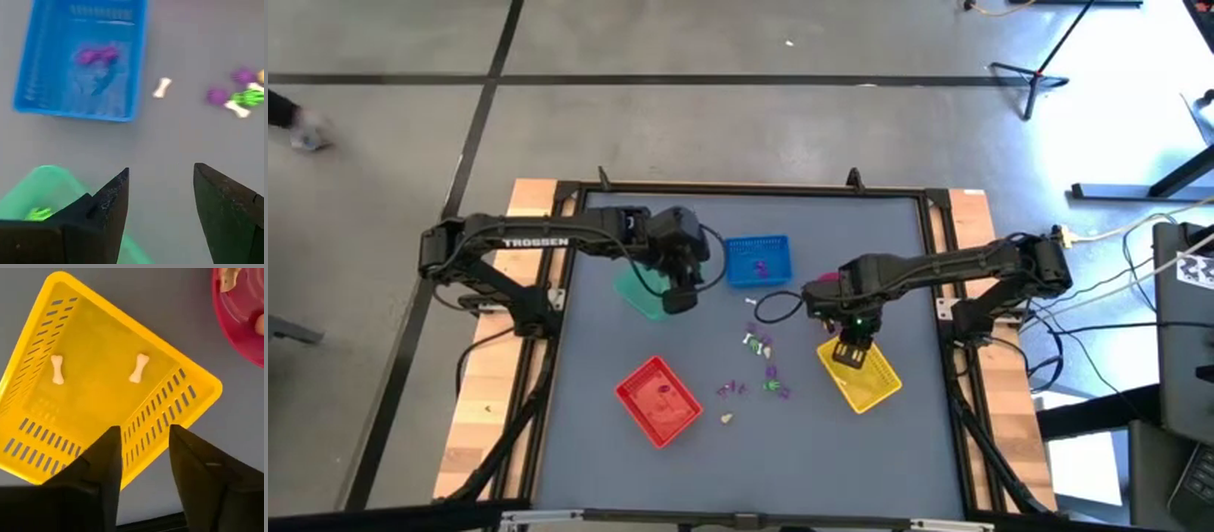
Is the yellow tray at (20, 371) more remote from the camera than the point at (132, 373)?
no
Is the point at (146, 418) more remote from the camera than the point at (17, 357)?
yes
Is the point at (196, 476) more remote from the camera than the point at (163, 320)?
no
Give the depth of the point at (182, 340) relative to the camera.
18.2 cm
I'm checking: the point at (37, 393) further than 37 cm from the camera?
no
How far from the yellow tray at (20, 371) is the point at (196, 476)?
12.3 cm
how far between the point at (182, 340) and the point at (146, 418)
6.7 cm
